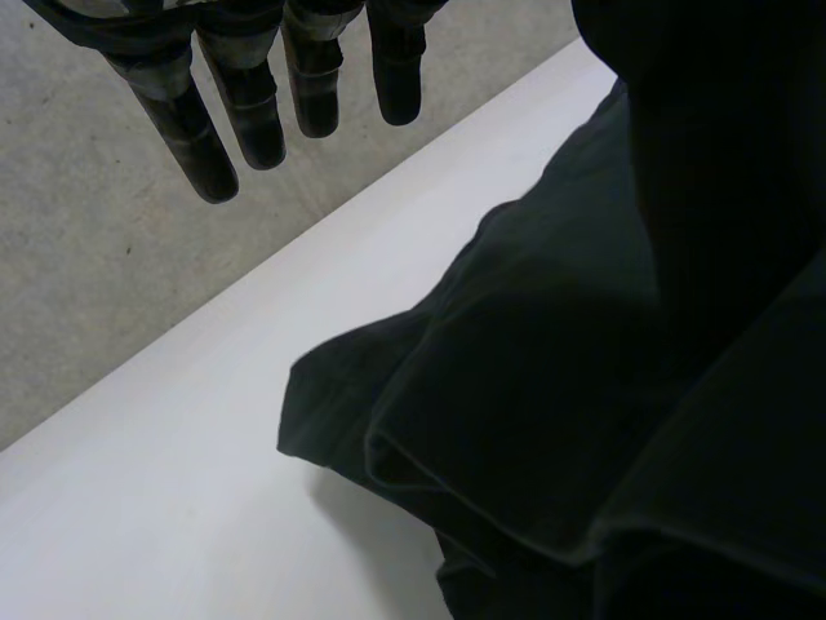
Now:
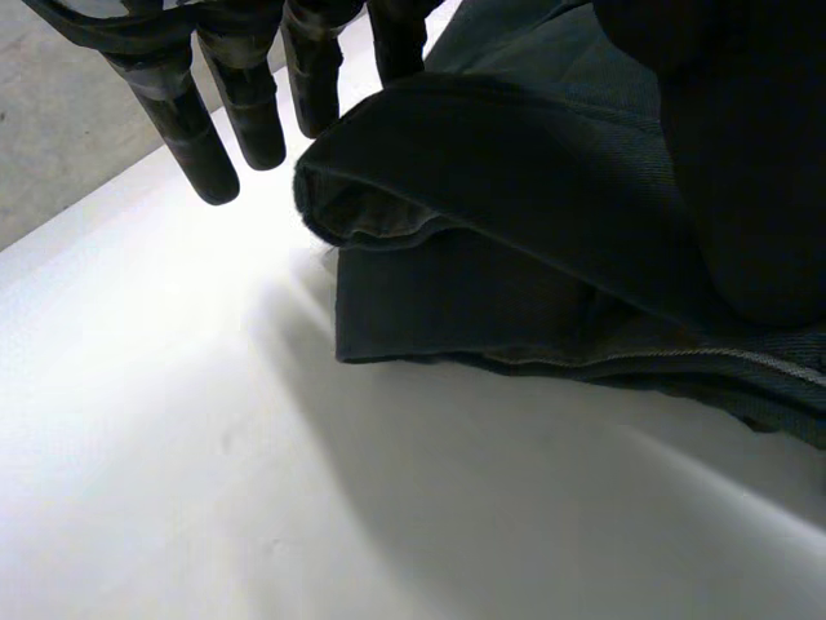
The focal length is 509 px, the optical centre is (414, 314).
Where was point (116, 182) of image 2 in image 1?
[220, 300]
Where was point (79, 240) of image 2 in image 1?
[197, 357]
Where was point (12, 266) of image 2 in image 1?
[131, 383]
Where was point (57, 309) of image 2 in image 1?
[195, 424]
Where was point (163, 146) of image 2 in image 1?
[259, 265]
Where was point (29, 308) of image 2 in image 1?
[163, 423]
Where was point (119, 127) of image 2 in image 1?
[222, 251]
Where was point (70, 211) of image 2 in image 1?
[178, 328]
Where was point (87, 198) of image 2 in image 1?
[192, 316]
